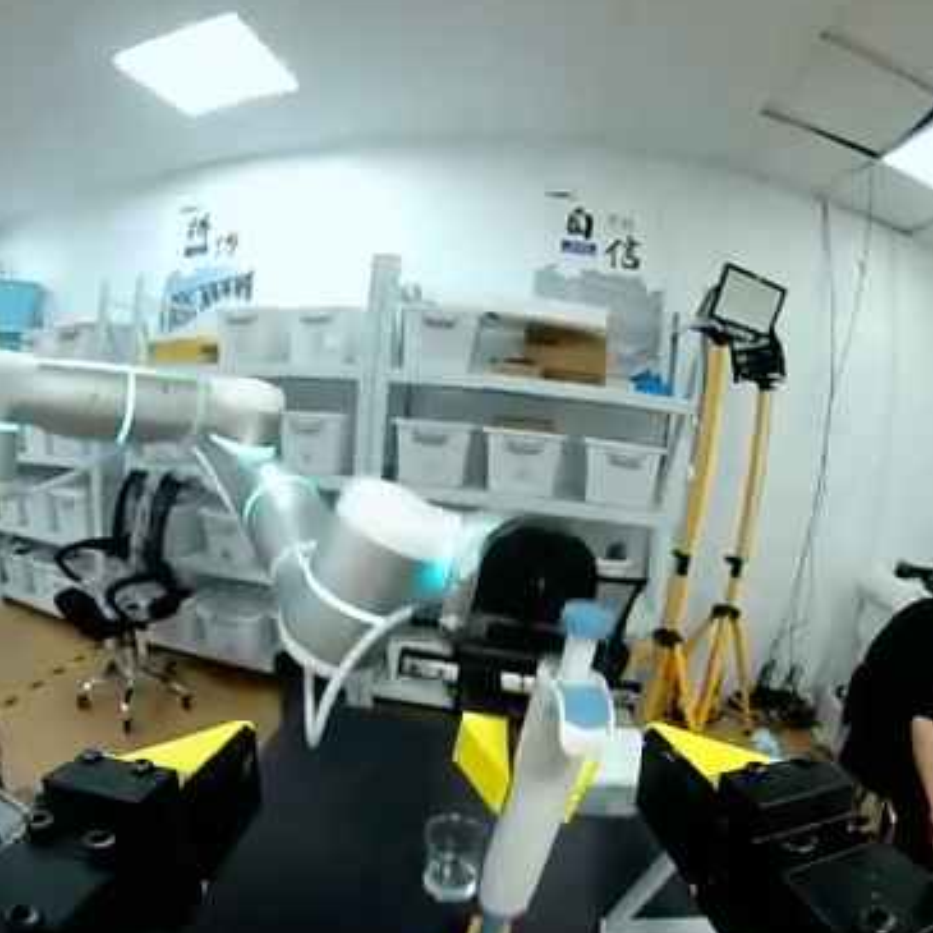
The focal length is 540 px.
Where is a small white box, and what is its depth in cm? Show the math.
Pixel: (433, 448)
Edge pixels: (397, 450), (466, 456)
Apparent size = √((466 − 397)² + (456 − 450)²) = 69 px
Real size ≈ 24.8 cm
Depth = focal length × real size / apparent size = 540 × 24.8 / 69 = 194.1 cm
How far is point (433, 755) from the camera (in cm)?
75.9
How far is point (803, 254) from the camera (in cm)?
194.5
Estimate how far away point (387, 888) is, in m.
0.499
